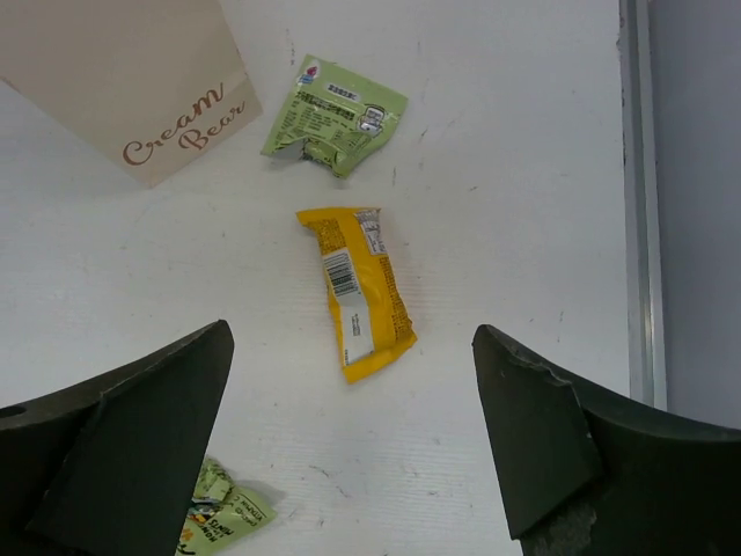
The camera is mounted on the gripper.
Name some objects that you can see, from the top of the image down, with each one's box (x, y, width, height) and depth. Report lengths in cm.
brown cardboard box: [0, 0, 261, 185]; 26.6 cm
green snack packet: [262, 56, 146, 121]; 36.1 cm
yellow snack packet: [296, 207, 121, 176]; 32.0 cm
green snack packet: [175, 458, 101, 98]; 29.9 cm

